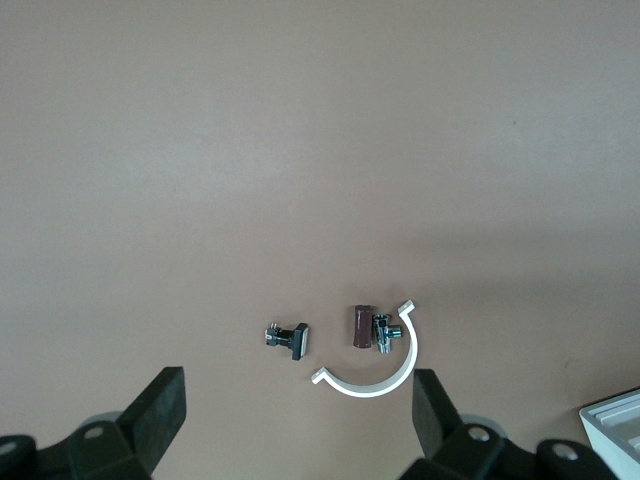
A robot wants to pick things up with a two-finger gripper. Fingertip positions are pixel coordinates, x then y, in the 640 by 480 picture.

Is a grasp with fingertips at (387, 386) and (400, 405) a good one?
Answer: No

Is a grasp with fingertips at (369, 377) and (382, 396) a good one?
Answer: Yes

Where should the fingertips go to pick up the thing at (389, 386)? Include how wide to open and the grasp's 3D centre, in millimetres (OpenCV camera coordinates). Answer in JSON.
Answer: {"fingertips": [[384, 364], [403, 392]], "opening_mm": 57, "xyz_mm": [112, 213, 614]}

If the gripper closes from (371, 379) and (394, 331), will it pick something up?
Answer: No

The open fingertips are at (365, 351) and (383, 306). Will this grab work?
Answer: Yes

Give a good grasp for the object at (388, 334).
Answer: [[369, 351], [382, 306]]

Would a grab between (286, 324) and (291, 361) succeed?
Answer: Yes

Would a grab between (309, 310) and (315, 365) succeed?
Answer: No

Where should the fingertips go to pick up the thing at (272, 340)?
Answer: [[287, 314], [298, 366]]

